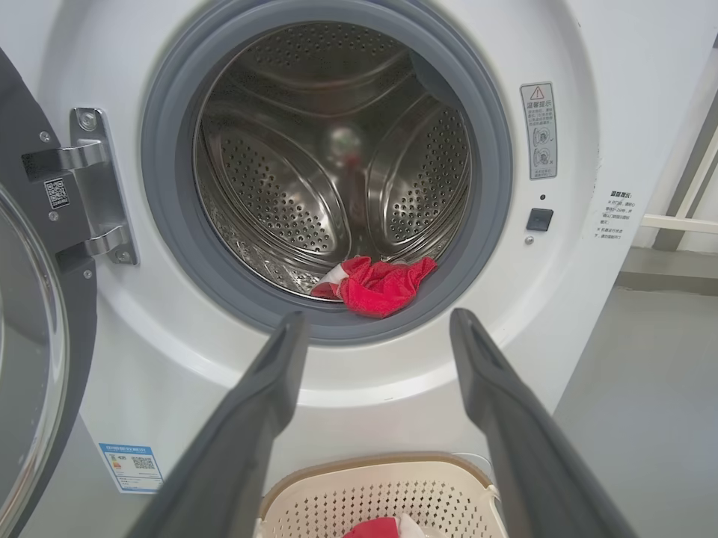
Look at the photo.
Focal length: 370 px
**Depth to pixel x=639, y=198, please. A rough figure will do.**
roughly 33 centimeters

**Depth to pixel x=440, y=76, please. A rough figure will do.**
roughly 33 centimeters

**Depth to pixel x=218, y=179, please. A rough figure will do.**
roughly 71 centimeters

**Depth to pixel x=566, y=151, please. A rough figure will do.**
roughly 33 centimeters

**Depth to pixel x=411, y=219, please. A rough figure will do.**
roughly 73 centimeters

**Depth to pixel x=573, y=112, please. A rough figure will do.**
roughly 31 centimeters

